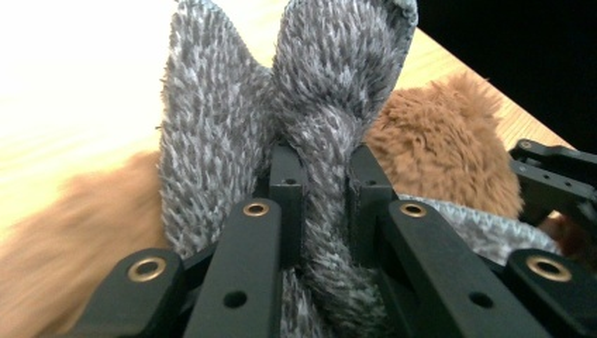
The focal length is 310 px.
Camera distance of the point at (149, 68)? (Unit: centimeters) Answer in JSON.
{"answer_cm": 26.7}
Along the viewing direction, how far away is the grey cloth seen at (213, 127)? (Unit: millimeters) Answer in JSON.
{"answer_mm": 103}
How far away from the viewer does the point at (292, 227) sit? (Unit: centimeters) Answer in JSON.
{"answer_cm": 8.5}
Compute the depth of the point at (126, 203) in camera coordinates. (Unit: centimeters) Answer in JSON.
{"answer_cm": 19.8}
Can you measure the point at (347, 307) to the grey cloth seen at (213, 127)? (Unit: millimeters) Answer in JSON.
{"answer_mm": 70}
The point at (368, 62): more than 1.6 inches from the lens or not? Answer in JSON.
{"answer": true}
